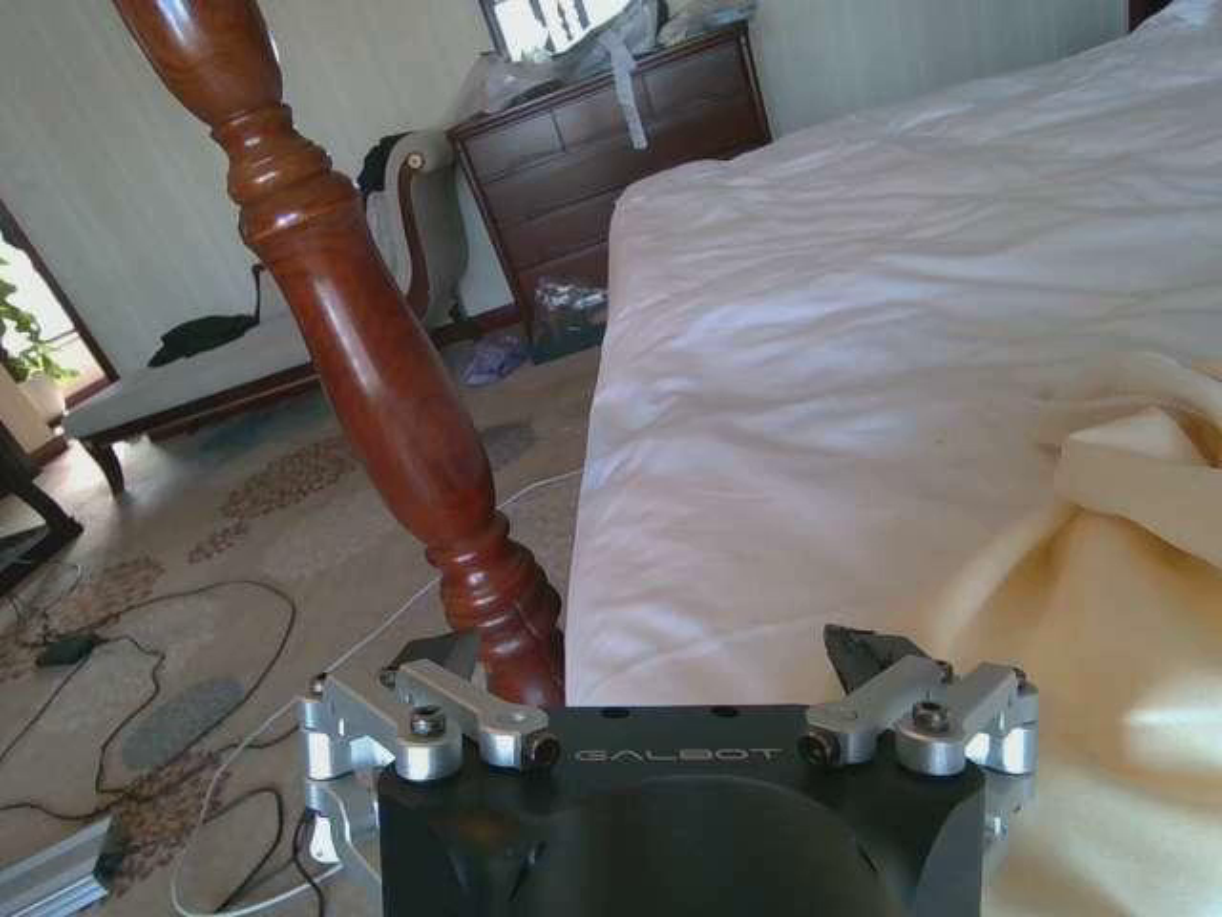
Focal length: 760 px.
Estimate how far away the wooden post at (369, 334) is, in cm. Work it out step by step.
True span ≈ 8.2 cm
Opposite edges: (314, 364), (411, 312)
Span in the image = √((411 − 314)² + (364 − 312)²) = 110 px
Distance from the camera = focal length × true span / span in the image = 760 × 8.2 / 110 = 56.7 cm
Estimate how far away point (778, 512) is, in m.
0.356
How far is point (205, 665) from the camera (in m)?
1.727
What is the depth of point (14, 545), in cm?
277.5
